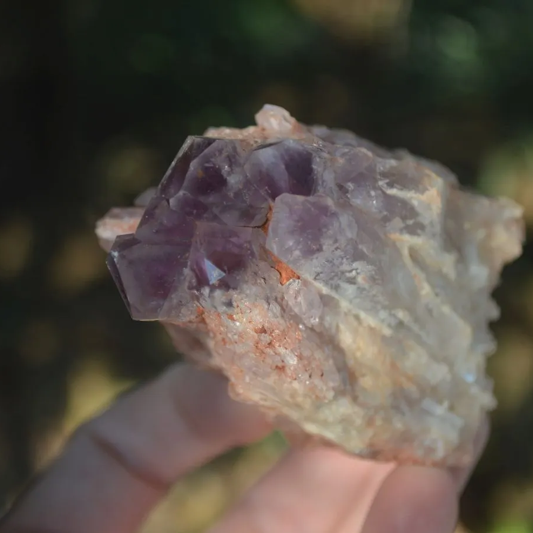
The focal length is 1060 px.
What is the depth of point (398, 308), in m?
0.185
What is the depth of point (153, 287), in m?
0.171
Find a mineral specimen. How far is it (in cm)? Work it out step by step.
Position in the image: (325, 281)
Endpoints: (149, 192), (489, 381)
Size in pixels = sqrt((489 - 149)**2 + (381 - 192)**2) = 389 px
Actual size ~ 6.6 cm
Depth = focal length * actual size / size in pixels = 1060 * 6.6 / 389 = 18.0 cm
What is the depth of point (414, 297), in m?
0.188
